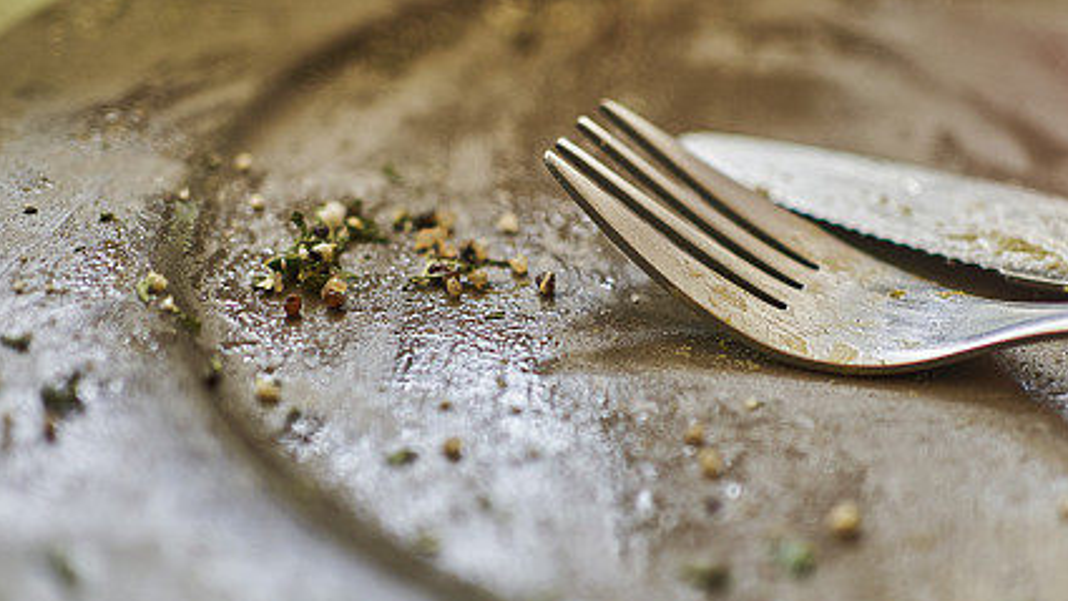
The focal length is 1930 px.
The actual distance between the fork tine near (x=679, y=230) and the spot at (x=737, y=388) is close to three centimetres.
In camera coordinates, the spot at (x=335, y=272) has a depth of twenty-seven centimetres.
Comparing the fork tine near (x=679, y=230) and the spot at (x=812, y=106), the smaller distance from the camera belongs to the fork tine near (x=679, y=230).
